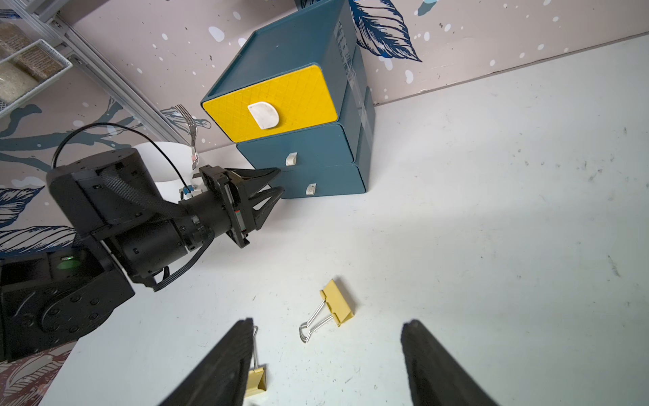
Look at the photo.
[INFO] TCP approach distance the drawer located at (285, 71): 23 centimeters.
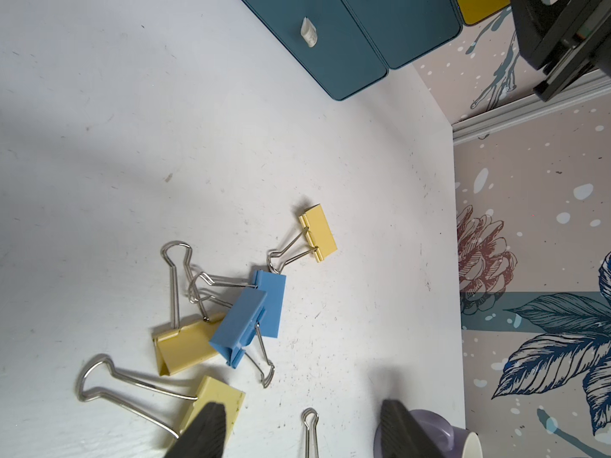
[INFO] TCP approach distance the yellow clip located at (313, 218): 21 centimeters.
